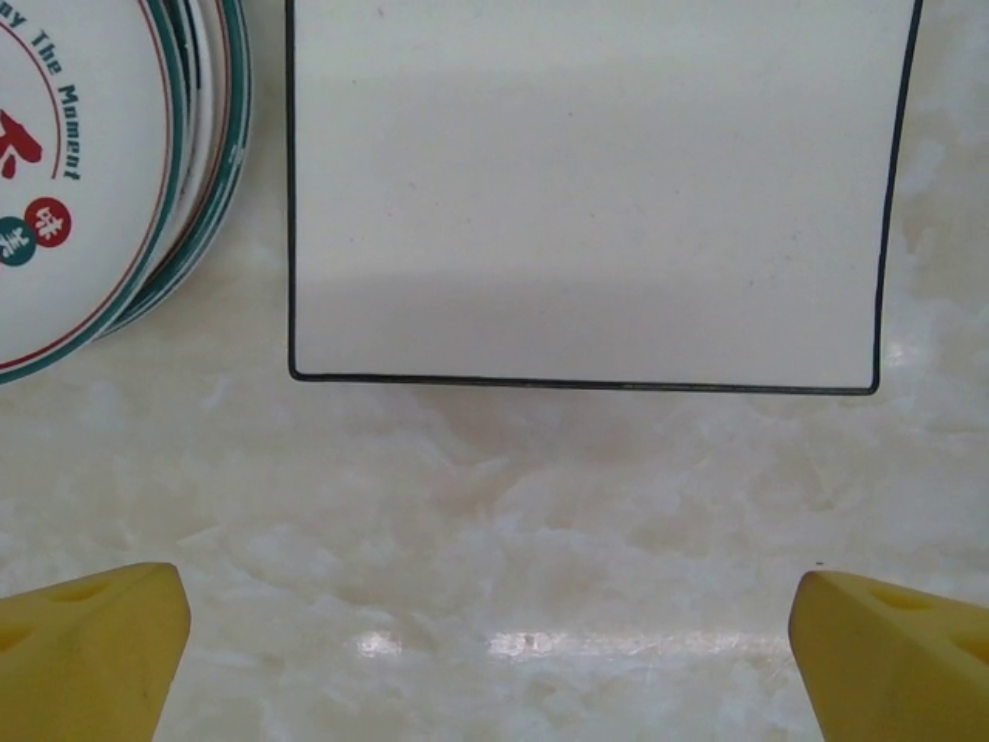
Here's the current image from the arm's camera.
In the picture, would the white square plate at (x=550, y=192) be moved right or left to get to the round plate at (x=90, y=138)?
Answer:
left
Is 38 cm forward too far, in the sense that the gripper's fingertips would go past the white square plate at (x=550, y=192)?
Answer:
yes
